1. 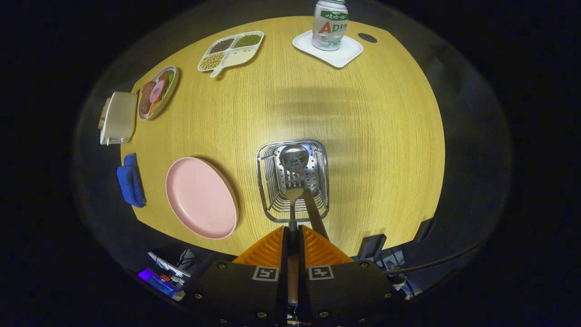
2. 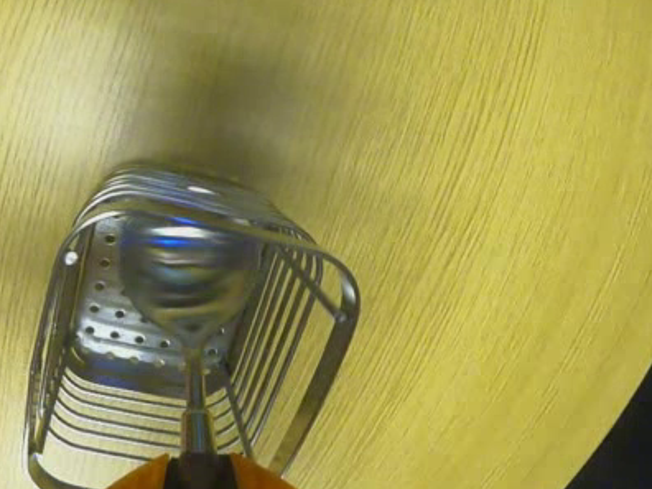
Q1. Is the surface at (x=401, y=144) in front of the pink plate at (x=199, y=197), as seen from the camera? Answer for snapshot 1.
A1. yes

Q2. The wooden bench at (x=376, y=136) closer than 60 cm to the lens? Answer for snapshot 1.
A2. yes

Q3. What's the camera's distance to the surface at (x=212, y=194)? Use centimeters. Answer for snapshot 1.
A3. 27.9 cm

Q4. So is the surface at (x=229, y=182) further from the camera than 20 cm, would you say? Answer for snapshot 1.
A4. yes

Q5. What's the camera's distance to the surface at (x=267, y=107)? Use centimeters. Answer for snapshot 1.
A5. 24.9 cm

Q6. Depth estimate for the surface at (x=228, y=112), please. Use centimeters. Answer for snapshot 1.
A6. 25.9 cm

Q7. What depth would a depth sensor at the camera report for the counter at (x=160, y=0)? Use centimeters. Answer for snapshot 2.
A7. 19.2 cm

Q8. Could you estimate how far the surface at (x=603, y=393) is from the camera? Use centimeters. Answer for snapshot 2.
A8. 32.7 cm

